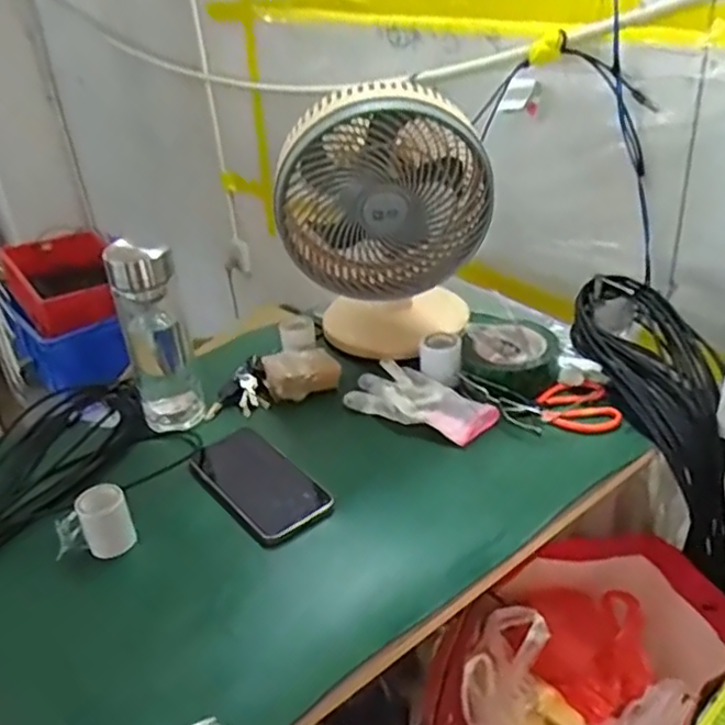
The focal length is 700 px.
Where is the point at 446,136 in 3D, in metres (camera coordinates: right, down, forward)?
(0.084, -0.225, 0.703)

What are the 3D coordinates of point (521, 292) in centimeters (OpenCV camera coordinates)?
(25.8, -11.3, 114.3)

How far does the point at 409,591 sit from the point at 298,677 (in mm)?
107

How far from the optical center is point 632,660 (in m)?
0.735

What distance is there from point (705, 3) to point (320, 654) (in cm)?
80.7

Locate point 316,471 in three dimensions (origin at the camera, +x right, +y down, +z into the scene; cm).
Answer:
(-5.0, 11.9, 76.9)

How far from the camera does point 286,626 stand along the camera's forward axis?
55.1 centimetres

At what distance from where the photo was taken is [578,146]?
3.385 feet

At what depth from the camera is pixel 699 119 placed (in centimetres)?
85.7

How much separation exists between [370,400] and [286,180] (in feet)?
0.817

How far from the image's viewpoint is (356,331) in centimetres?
91.3

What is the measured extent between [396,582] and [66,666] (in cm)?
28.4

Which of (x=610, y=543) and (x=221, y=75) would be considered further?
(x=221, y=75)

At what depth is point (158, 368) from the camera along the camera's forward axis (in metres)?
0.780

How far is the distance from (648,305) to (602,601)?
0.334m

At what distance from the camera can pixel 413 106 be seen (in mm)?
677

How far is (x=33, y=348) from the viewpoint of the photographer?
2.270 metres

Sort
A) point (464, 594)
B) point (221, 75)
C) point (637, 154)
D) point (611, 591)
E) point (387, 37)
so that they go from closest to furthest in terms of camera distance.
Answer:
point (464, 594) → point (611, 591) → point (637, 154) → point (387, 37) → point (221, 75)

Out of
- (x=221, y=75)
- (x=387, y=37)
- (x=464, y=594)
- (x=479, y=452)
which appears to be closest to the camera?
(x=464, y=594)

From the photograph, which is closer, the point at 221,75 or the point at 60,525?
the point at 60,525

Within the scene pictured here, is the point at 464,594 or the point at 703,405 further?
the point at 703,405

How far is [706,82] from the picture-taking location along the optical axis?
0.832 metres

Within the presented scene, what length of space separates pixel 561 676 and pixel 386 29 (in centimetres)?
100.7
